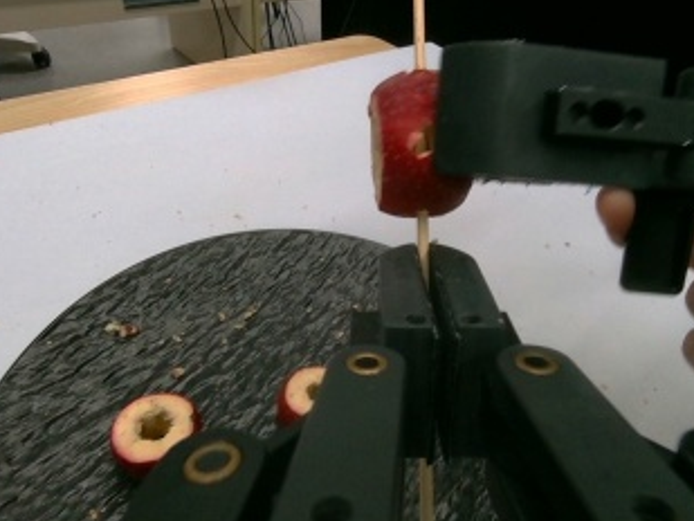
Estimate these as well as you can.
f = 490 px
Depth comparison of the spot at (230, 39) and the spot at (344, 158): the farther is the spot at (230, 39).
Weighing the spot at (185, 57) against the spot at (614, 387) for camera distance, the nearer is the spot at (614, 387).
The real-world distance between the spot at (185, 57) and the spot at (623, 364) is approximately 195.6 cm.
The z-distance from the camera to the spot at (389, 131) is 8.8 cm.
